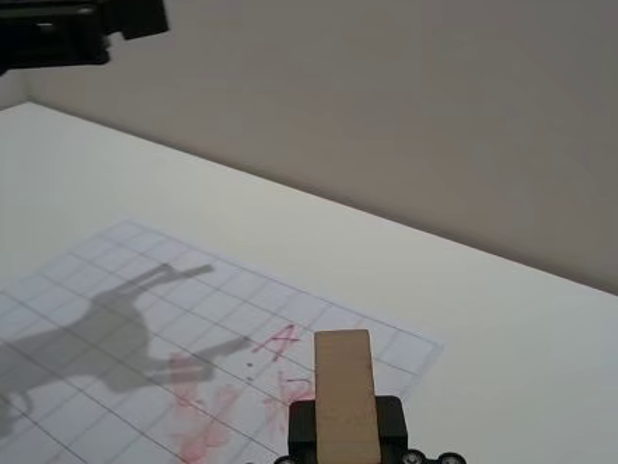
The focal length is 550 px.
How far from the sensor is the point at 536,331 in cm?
34.0

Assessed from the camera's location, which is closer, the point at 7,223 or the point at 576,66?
the point at 576,66

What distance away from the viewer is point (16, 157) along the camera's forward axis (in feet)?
1.85

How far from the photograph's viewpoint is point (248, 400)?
30.5 cm

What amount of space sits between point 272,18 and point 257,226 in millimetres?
167

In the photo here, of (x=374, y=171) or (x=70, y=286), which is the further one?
(x=374, y=171)

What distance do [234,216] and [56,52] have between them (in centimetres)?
25.1

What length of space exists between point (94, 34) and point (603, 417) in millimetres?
306

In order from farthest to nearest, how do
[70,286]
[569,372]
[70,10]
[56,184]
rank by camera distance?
[56,184] > [70,286] > [569,372] > [70,10]

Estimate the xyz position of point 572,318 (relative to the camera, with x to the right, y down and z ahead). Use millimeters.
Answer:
(172, 57, 348)

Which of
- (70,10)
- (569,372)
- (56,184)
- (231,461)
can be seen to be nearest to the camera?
(70,10)

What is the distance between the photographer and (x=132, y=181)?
1.689 feet

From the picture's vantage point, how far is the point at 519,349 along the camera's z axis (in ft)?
1.07

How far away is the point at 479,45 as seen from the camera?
1.213 feet

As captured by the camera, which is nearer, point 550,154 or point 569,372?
point 569,372

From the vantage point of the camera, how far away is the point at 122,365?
0.34 m

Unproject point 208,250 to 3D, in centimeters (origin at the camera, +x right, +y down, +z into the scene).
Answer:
(-7.6, 1.4, 42.2)

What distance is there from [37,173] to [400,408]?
48.5cm

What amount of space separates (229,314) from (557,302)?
0.22 metres

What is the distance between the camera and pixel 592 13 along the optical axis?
0.32m

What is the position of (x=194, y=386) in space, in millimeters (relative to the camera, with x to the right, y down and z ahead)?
(-67, 90, 317)

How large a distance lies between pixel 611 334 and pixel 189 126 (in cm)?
41.9

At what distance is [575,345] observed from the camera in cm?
32.9
